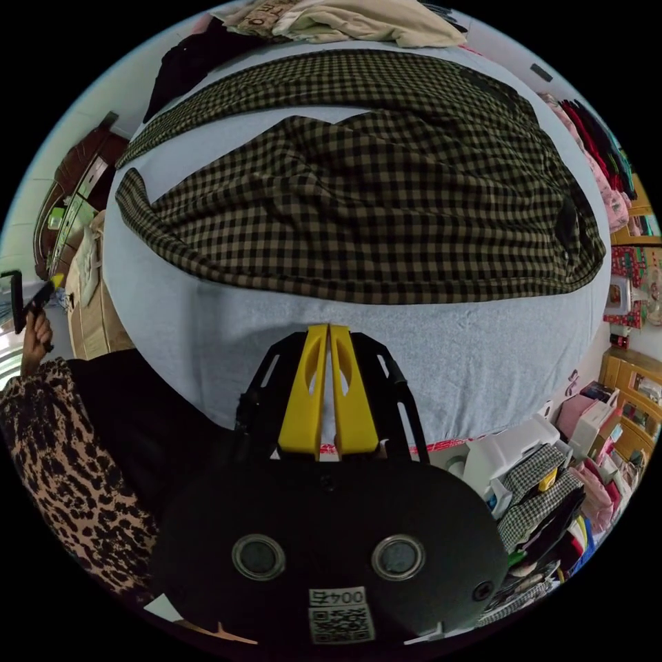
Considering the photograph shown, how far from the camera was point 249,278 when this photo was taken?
200 millimetres

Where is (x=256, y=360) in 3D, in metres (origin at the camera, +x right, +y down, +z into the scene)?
(-0.098, 0.033, 0.240)

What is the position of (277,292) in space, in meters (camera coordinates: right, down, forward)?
(-0.064, -0.052, 0.223)

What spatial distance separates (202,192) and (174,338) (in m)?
0.239

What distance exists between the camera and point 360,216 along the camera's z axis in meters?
0.178

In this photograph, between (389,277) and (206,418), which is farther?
(206,418)

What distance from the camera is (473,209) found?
0.556 feet

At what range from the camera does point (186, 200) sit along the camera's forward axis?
0.213 m

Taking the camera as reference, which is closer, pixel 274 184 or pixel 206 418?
pixel 274 184

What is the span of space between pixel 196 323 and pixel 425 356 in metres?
0.318

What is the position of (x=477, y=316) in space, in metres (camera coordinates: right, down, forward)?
(0.186, -0.024, 0.200)

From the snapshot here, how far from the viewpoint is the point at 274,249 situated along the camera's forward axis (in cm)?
20.8

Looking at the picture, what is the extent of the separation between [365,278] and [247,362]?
0.183 meters

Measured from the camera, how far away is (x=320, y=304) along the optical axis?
0.220 m

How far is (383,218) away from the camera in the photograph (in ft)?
0.579

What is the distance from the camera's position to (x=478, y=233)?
0.544 feet

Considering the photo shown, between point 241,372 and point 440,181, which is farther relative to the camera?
point 241,372

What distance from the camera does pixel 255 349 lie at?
23.8 centimetres

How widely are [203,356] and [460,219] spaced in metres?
0.385

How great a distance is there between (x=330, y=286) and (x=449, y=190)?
19.1cm

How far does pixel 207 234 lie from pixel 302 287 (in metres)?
0.171
